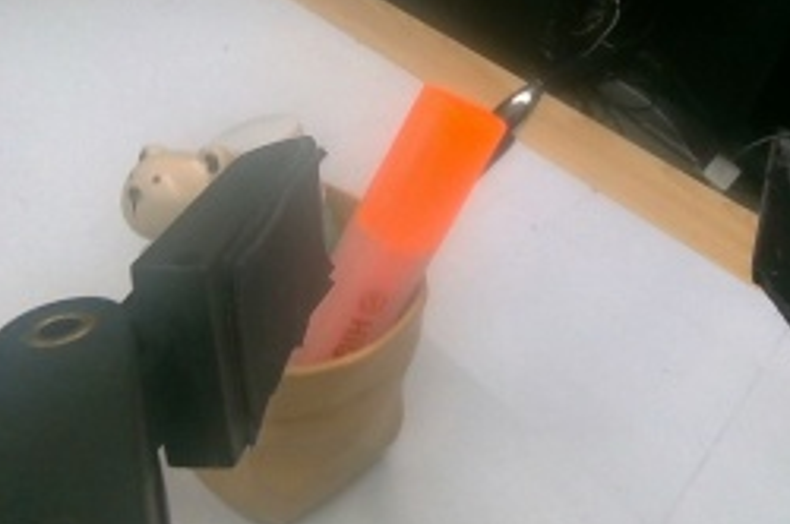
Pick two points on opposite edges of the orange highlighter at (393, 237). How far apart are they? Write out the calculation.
Actual size ≈ 2.2 cm
Opposite edges: (355, 217), (430, 258)
Size in pixels = √((430 - 355)² + (258 - 217)²) = 85 px
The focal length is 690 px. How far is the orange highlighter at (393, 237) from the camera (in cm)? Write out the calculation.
Distance from the camera = focal length · actual size / size in pixels = 690 · 2.2 / 85 = 17.9 cm
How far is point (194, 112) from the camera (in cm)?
36.8
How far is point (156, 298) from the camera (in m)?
0.07
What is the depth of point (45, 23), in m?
0.41
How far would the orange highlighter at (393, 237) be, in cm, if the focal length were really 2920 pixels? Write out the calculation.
Distance from the camera = focal length · actual size / size in pixels = 2920 · 2.2 / 85 = 75.6 cm
